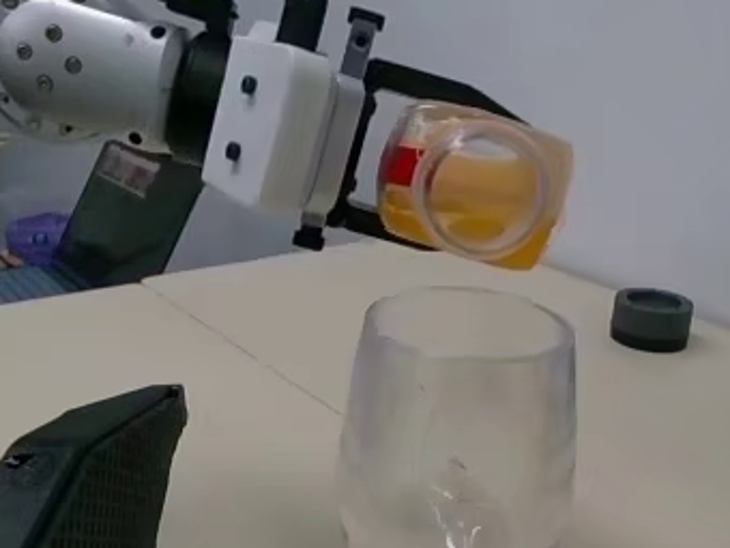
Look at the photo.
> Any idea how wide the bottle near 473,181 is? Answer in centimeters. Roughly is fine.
6
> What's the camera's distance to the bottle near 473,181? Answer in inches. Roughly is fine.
10
